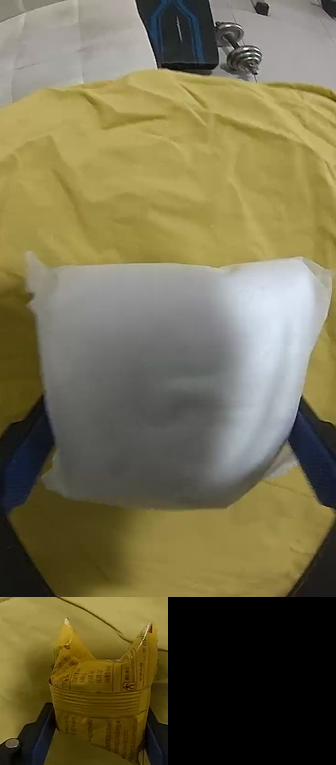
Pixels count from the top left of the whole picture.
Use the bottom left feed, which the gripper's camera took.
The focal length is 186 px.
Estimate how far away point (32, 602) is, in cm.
11.6
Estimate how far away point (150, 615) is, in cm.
10.7
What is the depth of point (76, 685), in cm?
8.2
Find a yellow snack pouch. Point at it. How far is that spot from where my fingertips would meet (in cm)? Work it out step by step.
Where the fingertips would meet: pixel (96, 711), depth ≈ 12.9 cm
Yellow snack pouch: pixel (104, 693), depth ≈ 8.0 cm
Ahead = object depth - fingertip depth = 8.0 - 12.9 = -4.9 cm
Right of the fingertips ≈ 0.3 cm
Down from the fingertips ≈ -2.2 cm
Total distance = √(ahead² + right² + down²) = √((-4.9)² + 0.3² + (-2.2)²) = 5.4 cm
